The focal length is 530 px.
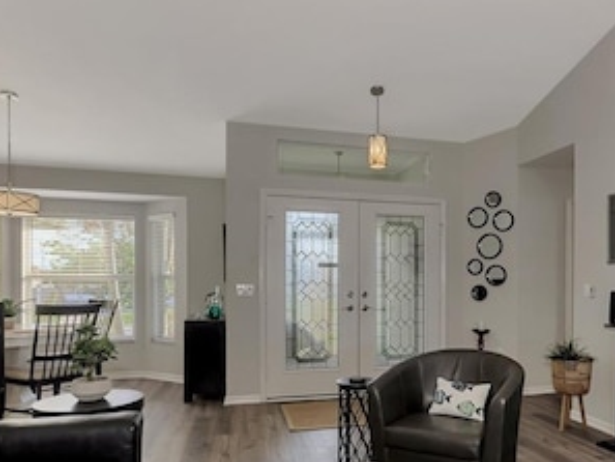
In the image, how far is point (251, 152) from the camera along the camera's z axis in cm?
534

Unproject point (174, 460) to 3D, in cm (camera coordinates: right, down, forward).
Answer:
(-85, 154, 358)

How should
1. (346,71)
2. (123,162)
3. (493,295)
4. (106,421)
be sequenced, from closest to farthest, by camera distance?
(106,421), (346,71), (493,295), (123,162)

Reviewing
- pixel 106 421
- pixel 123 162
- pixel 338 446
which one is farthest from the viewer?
pixel 123 162

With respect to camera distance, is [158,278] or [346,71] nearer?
[346,71]

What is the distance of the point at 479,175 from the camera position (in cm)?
562

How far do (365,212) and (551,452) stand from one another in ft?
9.62

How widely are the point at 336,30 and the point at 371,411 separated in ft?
9.10

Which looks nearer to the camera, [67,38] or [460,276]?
[67,38]

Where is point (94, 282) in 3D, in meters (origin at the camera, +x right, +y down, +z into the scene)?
(-2.52, 0.67, 6.90)

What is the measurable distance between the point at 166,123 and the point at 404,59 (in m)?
2.32

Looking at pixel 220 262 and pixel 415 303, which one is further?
pixel 220 262

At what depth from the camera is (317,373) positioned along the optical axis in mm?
5317

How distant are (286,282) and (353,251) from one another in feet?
2.44

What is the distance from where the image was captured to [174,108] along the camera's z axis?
506 cm

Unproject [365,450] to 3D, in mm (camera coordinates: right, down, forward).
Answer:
(422, 1546, 3586)

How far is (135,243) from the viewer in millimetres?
7089

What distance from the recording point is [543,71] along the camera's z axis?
4556 millimetres

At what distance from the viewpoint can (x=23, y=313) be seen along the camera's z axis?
21.9 ft

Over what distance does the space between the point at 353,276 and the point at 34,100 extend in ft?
10.3

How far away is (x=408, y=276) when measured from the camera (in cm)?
560

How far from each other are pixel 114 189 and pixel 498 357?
516 cm

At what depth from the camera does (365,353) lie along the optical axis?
17.8 feet
